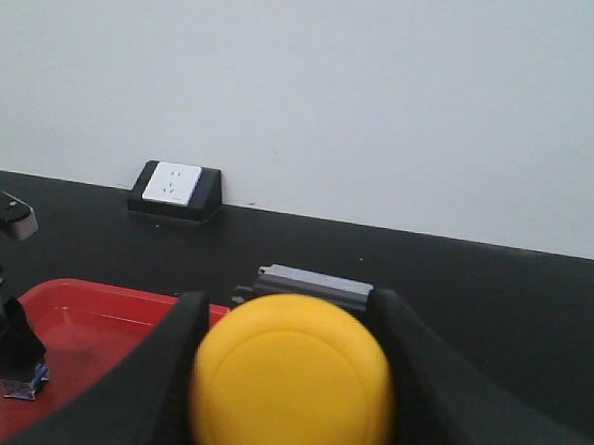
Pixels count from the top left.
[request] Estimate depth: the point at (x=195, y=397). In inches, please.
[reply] 3.8 in
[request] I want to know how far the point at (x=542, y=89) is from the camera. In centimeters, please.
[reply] 78.0 cm
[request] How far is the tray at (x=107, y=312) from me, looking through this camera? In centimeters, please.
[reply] 64.9 cm
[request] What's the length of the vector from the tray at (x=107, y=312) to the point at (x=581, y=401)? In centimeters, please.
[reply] 53.6 cm
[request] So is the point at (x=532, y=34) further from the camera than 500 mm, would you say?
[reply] Yes
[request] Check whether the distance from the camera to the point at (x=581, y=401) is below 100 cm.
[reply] Yes
